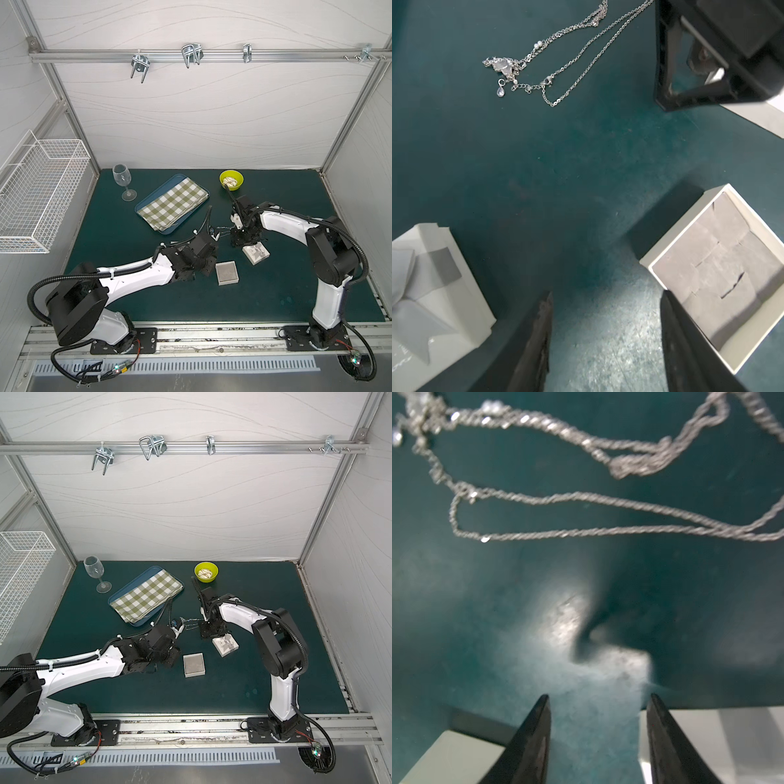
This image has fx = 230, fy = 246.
Query: In your own frame, how far and which ways do you need to move to touch the grey bow at [394, 310]? I need it in centimeters. Leave out the unit. Positive means right and up and forward.
Result: [-11.1, -2.7, 1.8]
